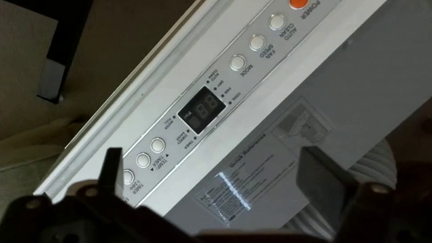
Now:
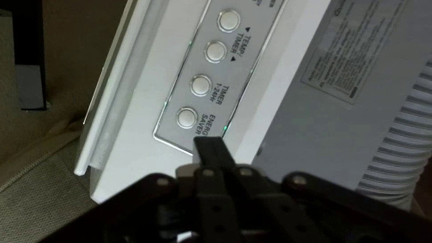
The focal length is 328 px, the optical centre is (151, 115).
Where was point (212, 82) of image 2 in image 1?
[134, 178]
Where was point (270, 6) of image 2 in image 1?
[185, 148]
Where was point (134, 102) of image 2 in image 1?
[84, 168]
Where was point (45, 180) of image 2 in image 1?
[20, 179]
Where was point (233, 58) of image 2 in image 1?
[152, 169]
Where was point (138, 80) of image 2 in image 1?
[92, 156]
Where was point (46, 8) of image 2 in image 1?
[90, 18]
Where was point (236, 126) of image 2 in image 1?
hidden
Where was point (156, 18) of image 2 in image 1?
[119, 120]
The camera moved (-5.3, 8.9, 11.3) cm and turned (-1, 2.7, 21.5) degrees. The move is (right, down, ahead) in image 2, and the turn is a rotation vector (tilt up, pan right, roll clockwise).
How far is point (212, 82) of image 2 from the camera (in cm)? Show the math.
Same point in image 1: (134, 178)
Lens distortion: small
With the camera's turn undone = (134, 178) rotated by (1, -2.7, -21.5) degrees = (142, 177)
Disparity in y = 177 - 82 = 95 px
Pixels from centre = 177 - 115 = 62 px
Depth = (focal length * move down - pixels from centre * move ahead) / disparity = (328 * 8.9 - 62 * 11.3) / 95 = (2919.2 - 700.6) / 95 = 2218.6 / 95 = 23.4 cm
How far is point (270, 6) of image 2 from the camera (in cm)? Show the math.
Same point in image 1: (185, 148)
Lens distortion: small
With the camera's turn undone = (185, 148) rotated by (1, -2.7, -21.5) degrees = (178, 130)
Disparity in y = 130 - 6 = 124 px
Pixels from centre = 130 - 115 = 15 px
Depth = (focal length * move down - pixels from centre * move ahead) / disparity = (328 * 8.9 - 15 * 11.3) / 124 = (2919.2 - 169.5) / 124 = 2749.7 / 124 = 22.2 cm
